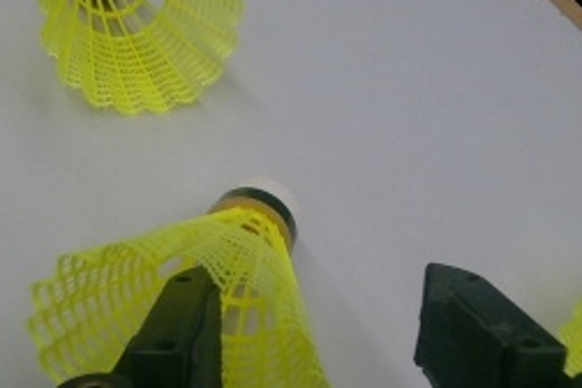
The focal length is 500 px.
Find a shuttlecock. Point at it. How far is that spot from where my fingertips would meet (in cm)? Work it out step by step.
Where the fingertips would meet: pixel (318, 299), depth ≈ 11.2 cm
Shuttlecock: pixel (142, 45), depth ≈ 18.7 cm
Ahead = object depth - fingertip depth = 18.7 - 11.2 = 7.5 cm
Right of the fingertips ≈ -6.0 cm
Down from the fingertips ≈ -9.1 cm
Distance = √(ahead² + right² + down²) = √(7.5² + (-6.0)² + (-9.1)²) = 13.2 cm
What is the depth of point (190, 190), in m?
0.169
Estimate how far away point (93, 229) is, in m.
0.150
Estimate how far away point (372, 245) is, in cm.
18.3
